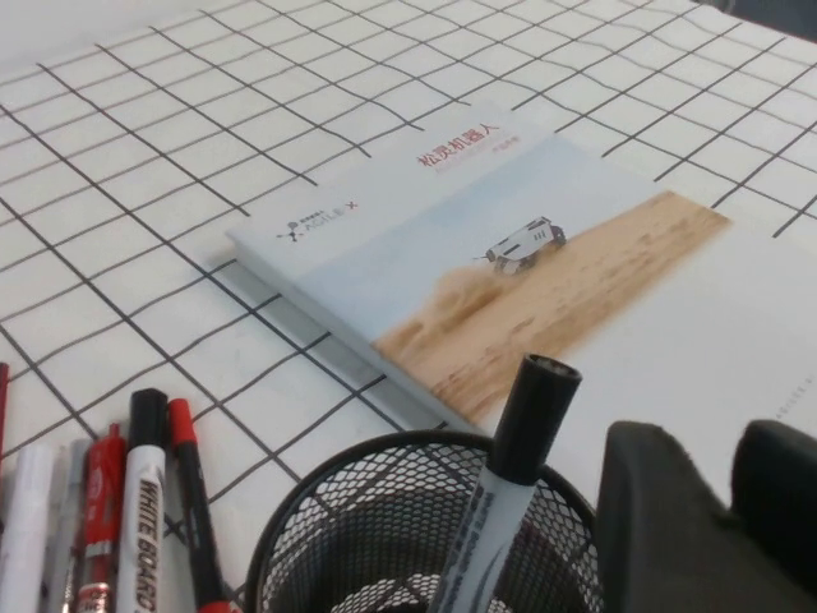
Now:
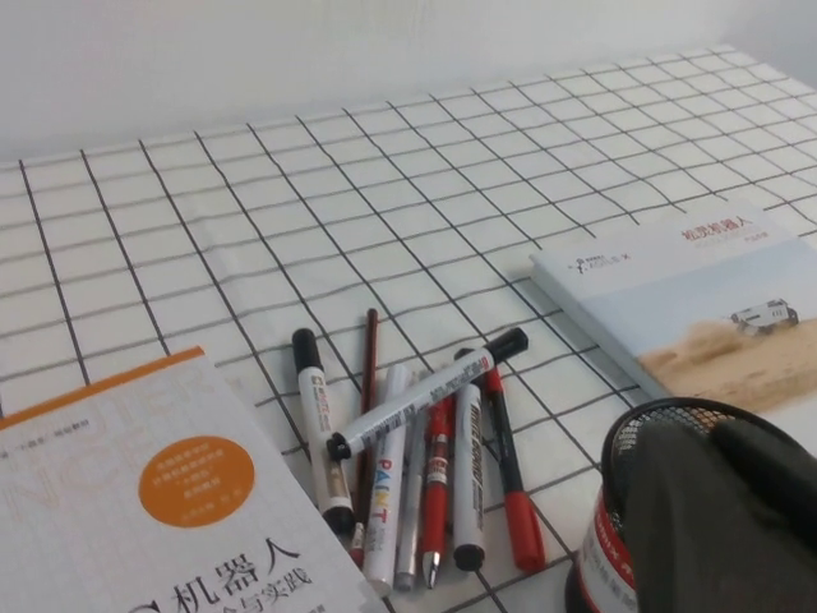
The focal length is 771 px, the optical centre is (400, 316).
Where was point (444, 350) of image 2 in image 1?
[113, 396]
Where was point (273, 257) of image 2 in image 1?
out of view
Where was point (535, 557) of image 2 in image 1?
out of view
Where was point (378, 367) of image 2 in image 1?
[6, 453]
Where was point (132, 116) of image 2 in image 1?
out of view
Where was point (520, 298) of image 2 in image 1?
[223, 291]
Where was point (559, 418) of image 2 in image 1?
[281, 455]
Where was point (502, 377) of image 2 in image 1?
[196, 417]
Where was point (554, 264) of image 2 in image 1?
[257, 237]
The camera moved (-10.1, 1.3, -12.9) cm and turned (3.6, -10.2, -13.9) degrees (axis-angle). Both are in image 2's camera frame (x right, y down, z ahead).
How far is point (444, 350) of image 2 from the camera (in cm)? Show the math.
Same point in image 1: (113, 396)
Lens distortion: small
Corrected for the turn = (113, 396) rotated by (-3.6, 10.2, 13.9) degrees = (243, 387)
Parallax in x = 243 - 444 = -201 px
Pixels from centre = 243 - 400 = -157 px
Depth = (focal length * move right - pixels from centre * move ahead) / parallax = (771 * (-10.1) - (-157) * (-12.9)) / (-201) = (-7787.1 - 2025.3) / (-201) = -9812.4 / (-201) = 48.8 cm
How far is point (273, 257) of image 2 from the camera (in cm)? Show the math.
Same point in image 1: out of view, so can't triangulate
Estimated depth ≈ 55.7 cm
